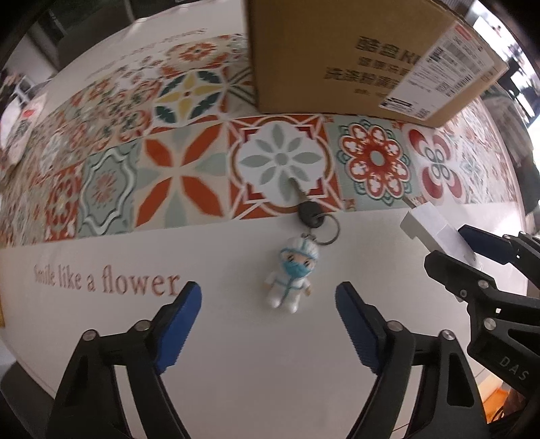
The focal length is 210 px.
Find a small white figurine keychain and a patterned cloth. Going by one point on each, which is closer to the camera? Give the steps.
Small white figurine keychain: at (287, 284), depth ≈ 13.2 cm
Patterned cloth: at (167, 142), depth ≈ 17.0 cm
Compare the depths: 13.2 < 17.0
Closer: small white figurine keychain
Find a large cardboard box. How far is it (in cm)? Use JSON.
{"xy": [368, 73], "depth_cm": 11.3}
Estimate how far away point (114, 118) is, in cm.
17.8
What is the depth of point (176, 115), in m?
0.17
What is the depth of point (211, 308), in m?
0.15
